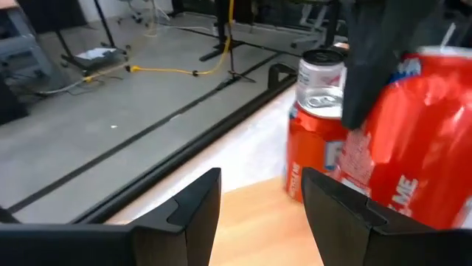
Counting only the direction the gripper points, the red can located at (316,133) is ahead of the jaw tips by 9.9 cm.
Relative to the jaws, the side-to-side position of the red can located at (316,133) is 5.7 cm right.
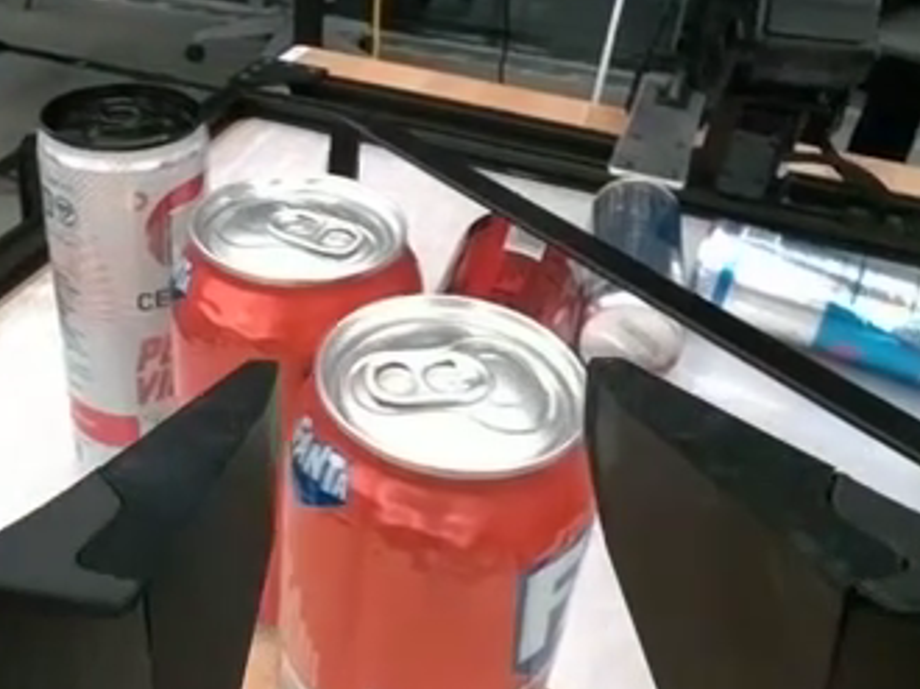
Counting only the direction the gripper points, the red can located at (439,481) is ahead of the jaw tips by 3.7 cm.
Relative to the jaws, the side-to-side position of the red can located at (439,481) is 0.6 cm right.
